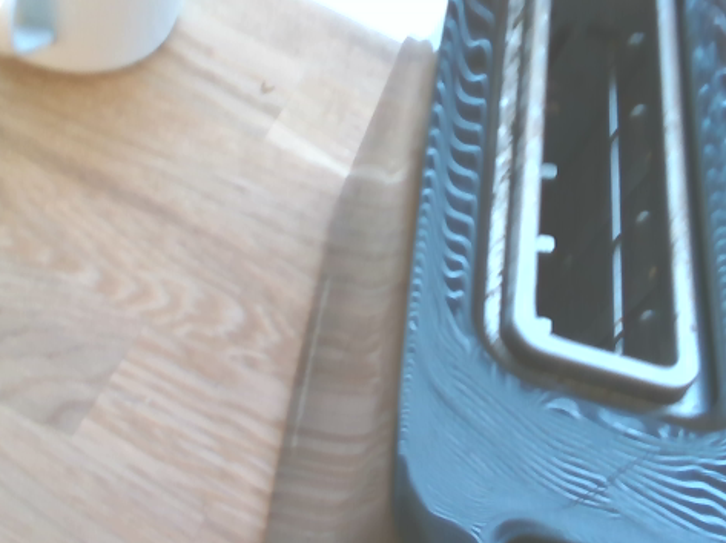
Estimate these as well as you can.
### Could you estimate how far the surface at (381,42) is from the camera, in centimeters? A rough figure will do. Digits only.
41

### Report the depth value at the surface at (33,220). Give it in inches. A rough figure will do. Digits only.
13

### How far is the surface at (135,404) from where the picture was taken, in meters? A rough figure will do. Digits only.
0.30

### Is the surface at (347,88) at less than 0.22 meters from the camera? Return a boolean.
false

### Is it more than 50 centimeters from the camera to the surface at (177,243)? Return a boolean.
false

